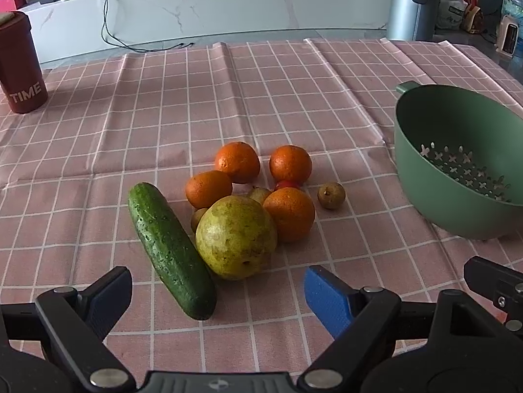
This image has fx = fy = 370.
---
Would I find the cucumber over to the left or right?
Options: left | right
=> left
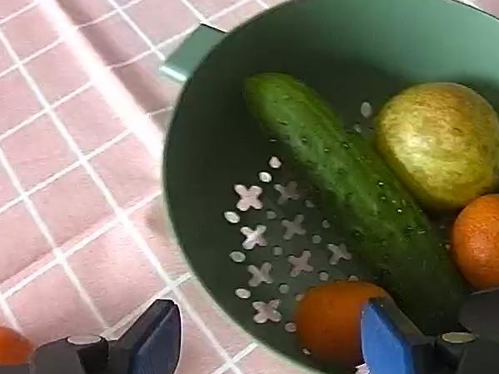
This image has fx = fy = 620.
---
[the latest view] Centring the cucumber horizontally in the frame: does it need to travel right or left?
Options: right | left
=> left
